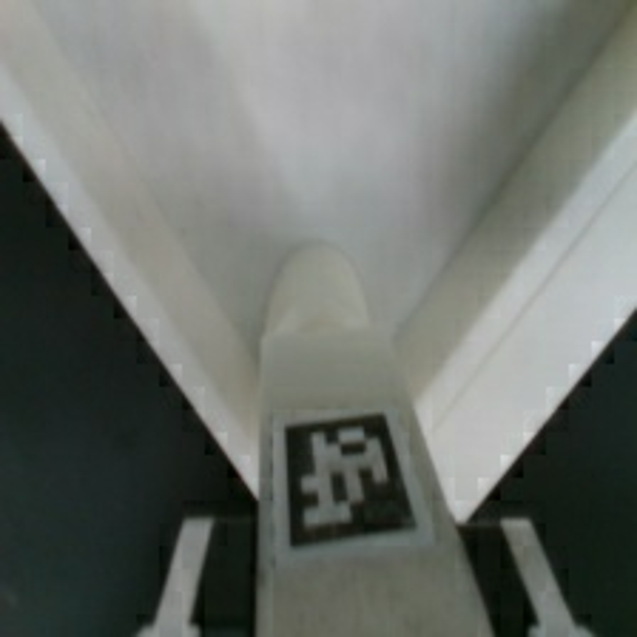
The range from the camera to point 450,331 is 5.0 in.
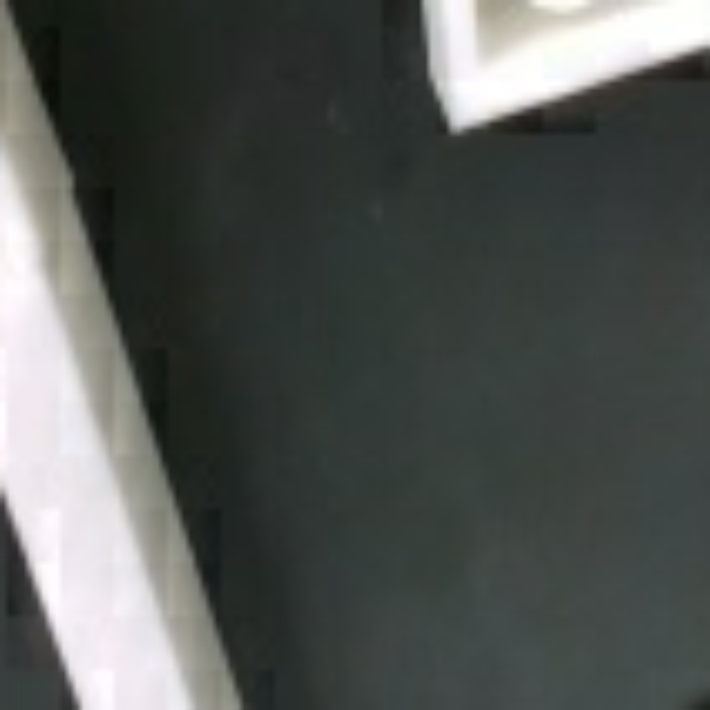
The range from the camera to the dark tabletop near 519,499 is 9.7 in.
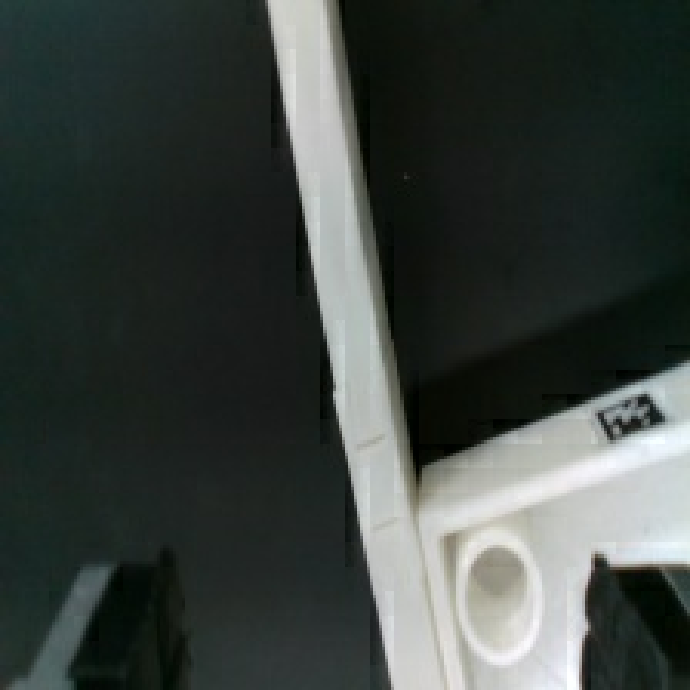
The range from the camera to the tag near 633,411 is 7.4 in.
